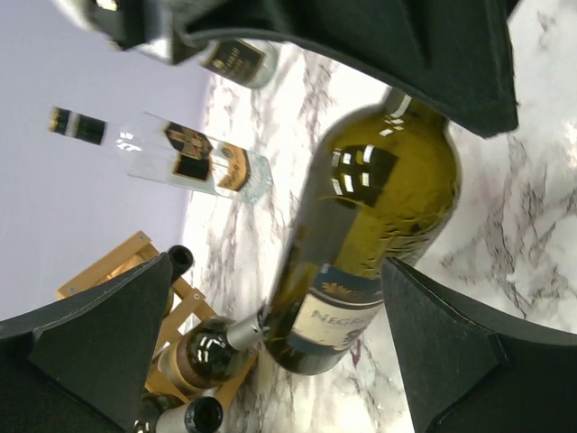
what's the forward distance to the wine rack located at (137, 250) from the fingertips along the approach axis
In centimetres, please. 17.8 cm
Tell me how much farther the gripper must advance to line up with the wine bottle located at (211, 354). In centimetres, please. 5.4 cm
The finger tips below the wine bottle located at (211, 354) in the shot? No
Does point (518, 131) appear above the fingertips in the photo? Yes
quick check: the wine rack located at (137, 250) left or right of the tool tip Left
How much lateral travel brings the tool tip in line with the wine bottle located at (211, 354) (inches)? Left: 3.2 in
